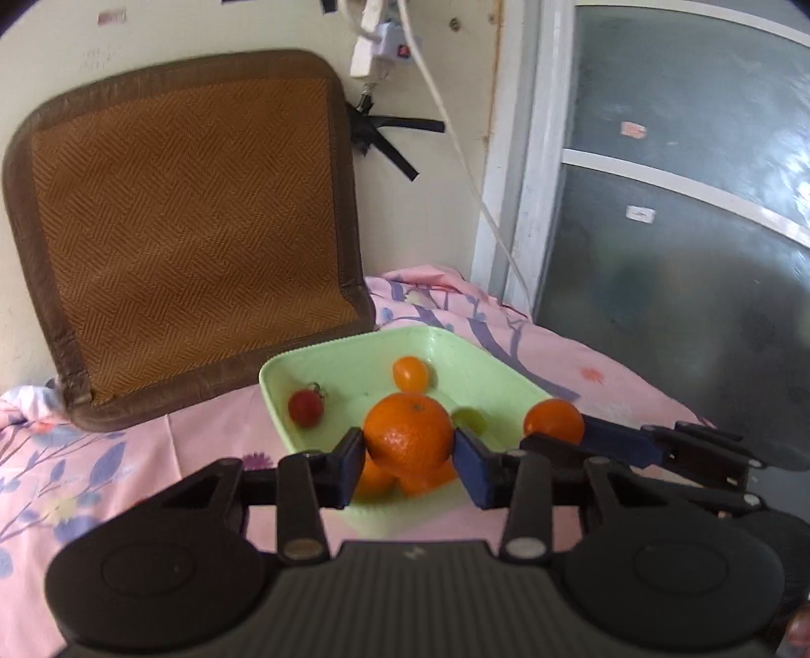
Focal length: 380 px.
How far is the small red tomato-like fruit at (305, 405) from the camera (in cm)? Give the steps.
True size ≈ 3.0 cm
Edge pixels: (301, 389), (311, 427)
Size in pixels = √((311 - 301)² + (427 - 389)²) = 39 px
Depth = focal length × true size / size in pixels = 380 × 3.0 / 39 = 29.2 cm
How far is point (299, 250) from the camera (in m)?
0.40
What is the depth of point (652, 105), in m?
0.35
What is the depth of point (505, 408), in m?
0.28
